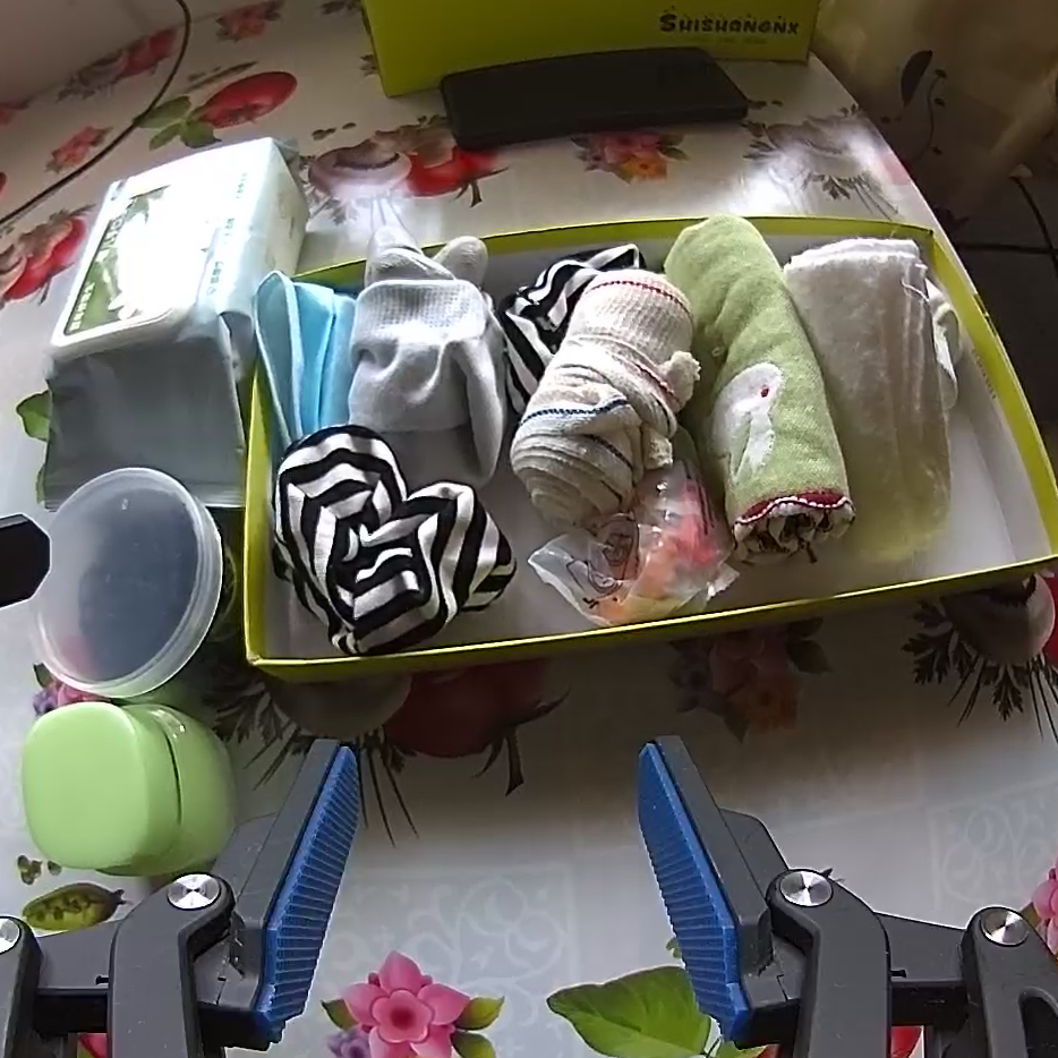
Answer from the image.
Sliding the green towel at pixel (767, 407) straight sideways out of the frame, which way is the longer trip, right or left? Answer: left
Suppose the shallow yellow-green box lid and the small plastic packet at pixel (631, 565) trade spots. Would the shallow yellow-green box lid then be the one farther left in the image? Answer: yes
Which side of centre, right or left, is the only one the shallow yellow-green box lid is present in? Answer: right
